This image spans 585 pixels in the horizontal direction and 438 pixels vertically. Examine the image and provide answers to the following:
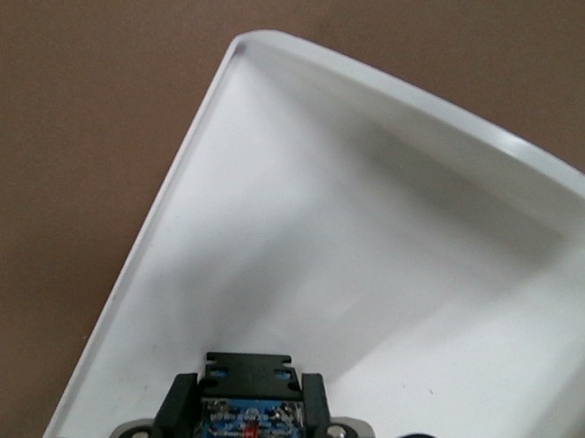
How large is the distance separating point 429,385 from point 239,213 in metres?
0.107

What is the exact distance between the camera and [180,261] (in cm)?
17.3

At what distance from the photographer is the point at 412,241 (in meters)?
0.173

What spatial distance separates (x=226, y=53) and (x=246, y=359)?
5.48 inches

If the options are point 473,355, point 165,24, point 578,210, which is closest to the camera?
point 578,210

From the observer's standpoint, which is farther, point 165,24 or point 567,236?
point 165,24

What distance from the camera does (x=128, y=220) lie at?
22.4 cm

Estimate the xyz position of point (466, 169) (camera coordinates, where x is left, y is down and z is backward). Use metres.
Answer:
(-0.061, -0.017, -0.158)

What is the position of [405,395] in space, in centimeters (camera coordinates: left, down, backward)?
(-4.7, 7.3, -18.2)

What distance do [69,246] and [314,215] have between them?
0.133 meters

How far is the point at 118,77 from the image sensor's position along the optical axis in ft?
0.682

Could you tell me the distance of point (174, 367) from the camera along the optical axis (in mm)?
174

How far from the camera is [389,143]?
161 millimetres

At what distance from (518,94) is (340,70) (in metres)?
0.130

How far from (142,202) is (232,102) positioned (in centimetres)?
6.9

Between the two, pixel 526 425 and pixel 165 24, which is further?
pixel 165 24

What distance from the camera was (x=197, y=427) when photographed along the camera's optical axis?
0.144 meters

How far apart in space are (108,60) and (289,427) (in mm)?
178

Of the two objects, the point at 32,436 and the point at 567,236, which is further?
the point at 32,436

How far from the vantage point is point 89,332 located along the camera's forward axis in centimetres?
23.4

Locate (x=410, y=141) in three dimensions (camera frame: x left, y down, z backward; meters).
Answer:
(-0.041, -0.027, -0.158)

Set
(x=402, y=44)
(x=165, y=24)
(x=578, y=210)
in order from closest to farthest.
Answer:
(x=578, y=210)
(x=165, y=24)
(x=402, y=44)

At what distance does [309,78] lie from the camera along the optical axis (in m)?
0.172
